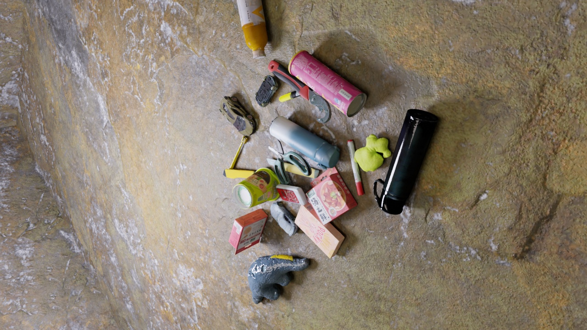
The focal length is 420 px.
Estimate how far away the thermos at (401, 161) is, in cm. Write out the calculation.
Edges: (427, 111), (382, 210)
True size across the view ≈ 24.7 cm
Size in pixels = √((427 - 382)² + (210 - 111)²) = 109 px
Depth = focal length × true size / size in pixels = 420 × 24.7 / 109 = 95.2 cm
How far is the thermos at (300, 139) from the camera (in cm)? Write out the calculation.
Edges: (271, 123), (337, 161)
True size across the view ≈ 21.0 cm
Size in pixels = √((337 - 271)² + (161 - 123)²) = 76 px
Depth = focal length × true size / size in pixels = 420 × 21.0 / 76 = 116.1 cm
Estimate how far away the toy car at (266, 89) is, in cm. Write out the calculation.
Edges: (274, 77), (258, 104)
True size across the view ≈ 9.3 cm
Size in pixels = √((274 - 258)² + (104 - 77)²) = 31 px
Depth = focal length × true size / size in pixels = 420 × 9.3 / 31 = 126.0 cm
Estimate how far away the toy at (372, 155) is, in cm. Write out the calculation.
Edges: (387, 138), (360, 167)
True size across the view ≈ 9.7 cm
Size in pixels = √((387 - 360)² + (167 - 138)²) = 40 px
Depth = focal length × true size / size in pixels = 420 × 9.7 / 40 = 101.8 cm
